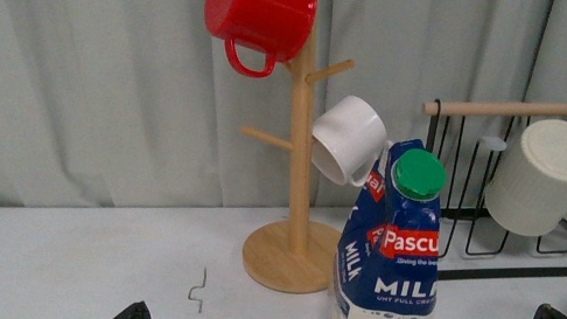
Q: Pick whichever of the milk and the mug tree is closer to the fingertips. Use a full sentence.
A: Measured against the milk and the mug tree, the gripper tips sit closer to the milk.
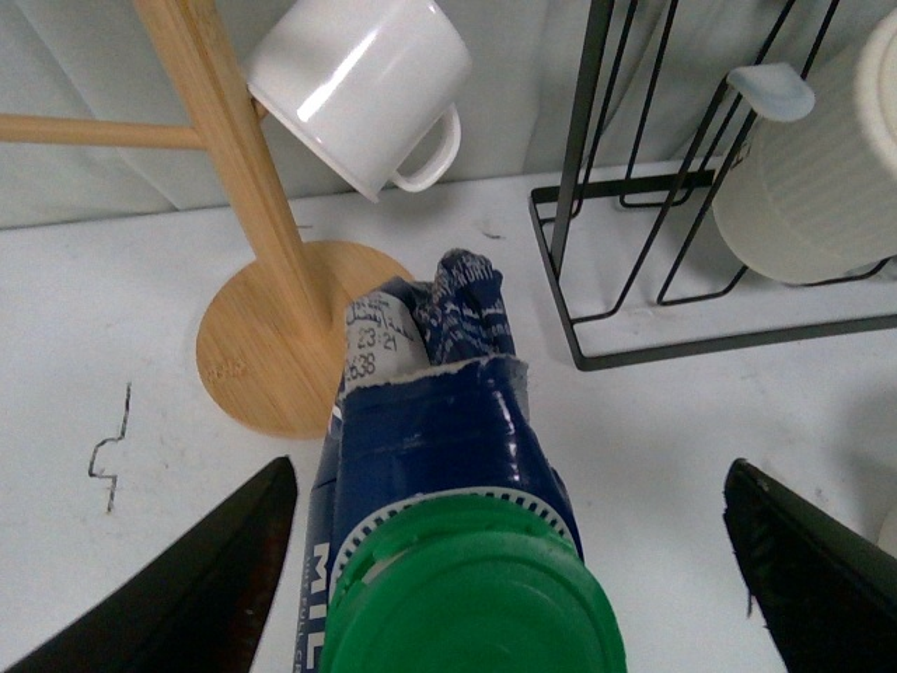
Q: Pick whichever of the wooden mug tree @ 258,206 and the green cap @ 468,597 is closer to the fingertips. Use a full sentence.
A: Measured against the wooden mug tree @ 258,206 and the green cap @ 468,597, the gripper tips sit closer to the green cap.
